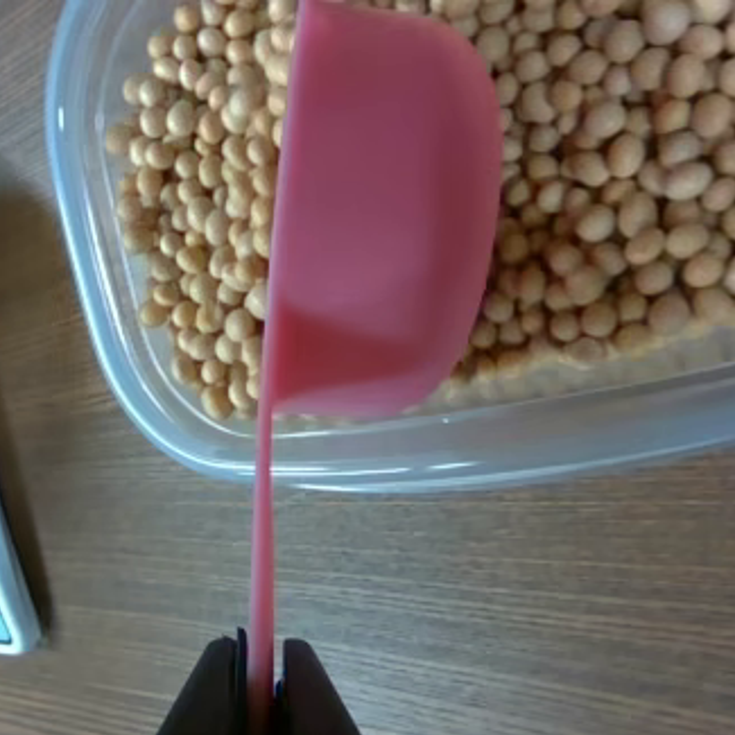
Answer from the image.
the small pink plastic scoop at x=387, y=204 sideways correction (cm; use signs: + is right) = 1.8
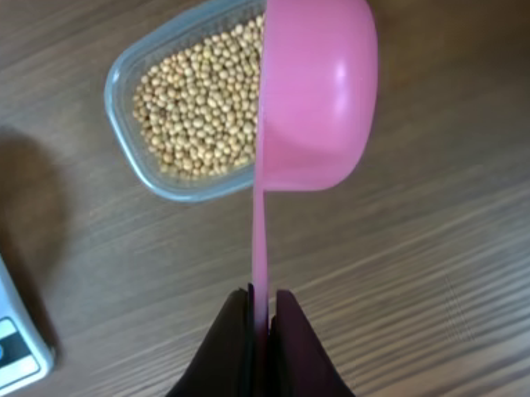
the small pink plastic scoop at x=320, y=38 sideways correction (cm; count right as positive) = 1.5
